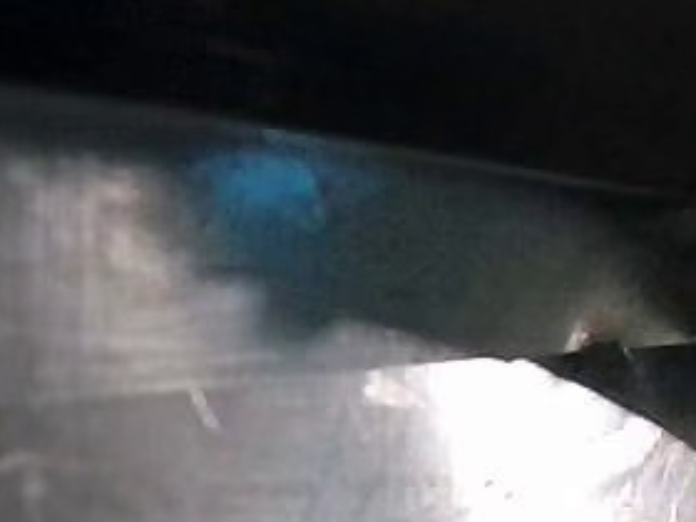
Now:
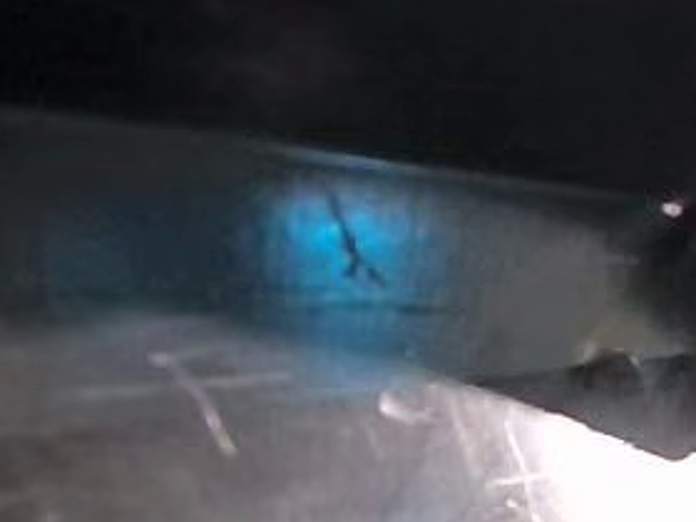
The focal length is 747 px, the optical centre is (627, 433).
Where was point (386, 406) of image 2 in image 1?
moved
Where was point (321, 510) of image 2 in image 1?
moved
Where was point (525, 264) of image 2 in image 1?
moved
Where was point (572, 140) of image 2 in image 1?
on the gripper
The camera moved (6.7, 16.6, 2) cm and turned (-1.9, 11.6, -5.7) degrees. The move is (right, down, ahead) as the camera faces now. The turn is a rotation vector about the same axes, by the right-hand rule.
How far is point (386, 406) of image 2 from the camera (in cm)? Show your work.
Match in image 1: it moved, so can't triangulate
Estimated depth ≈ 6.0 cm
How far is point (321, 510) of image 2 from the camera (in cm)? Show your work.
Match in image 1: it moved, so can't triangulate
Estimated depth ≈ 5.6 cm
